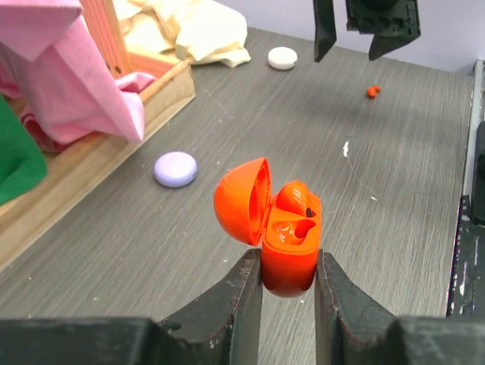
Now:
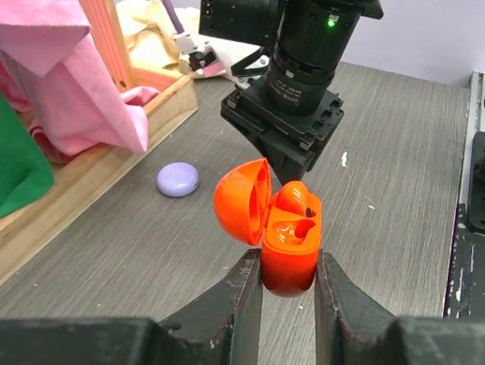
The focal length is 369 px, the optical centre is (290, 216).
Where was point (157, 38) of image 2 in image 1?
[153, 21]
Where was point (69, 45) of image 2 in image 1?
[60, 28]
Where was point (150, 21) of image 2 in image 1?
[145, 3]
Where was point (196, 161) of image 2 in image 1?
[194, 151]
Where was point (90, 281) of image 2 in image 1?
[86, 274]
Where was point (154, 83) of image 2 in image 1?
[150, 69]
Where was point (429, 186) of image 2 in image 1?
[432, 177]
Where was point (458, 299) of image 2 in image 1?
[462, 293]
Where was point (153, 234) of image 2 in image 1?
[150, 225]
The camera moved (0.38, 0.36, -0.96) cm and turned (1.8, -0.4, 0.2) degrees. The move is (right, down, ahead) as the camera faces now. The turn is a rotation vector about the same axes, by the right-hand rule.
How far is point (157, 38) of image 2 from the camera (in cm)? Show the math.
In image 1: (153, 21)
Lens distortion: small
Without the rotation = (153, 21) rotated by (-1.8, 0.4, -0.2) degrees = (157, 37)
Shift in y = 37 - 38 = -1 px, too small to triangulate
Depth by eye ≈ 57.9 cm
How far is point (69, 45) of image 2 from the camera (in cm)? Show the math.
In image 1: (60, 28)
Lens distortion: small
Without the rotation = (60, 28) rotated by (-1.8, 0.4, -0.2) degrees = (66, 44)
Shift in x = 66 - 69 = -3 px, too small to triangulate
Depth by eye ≈ 26.2 cm
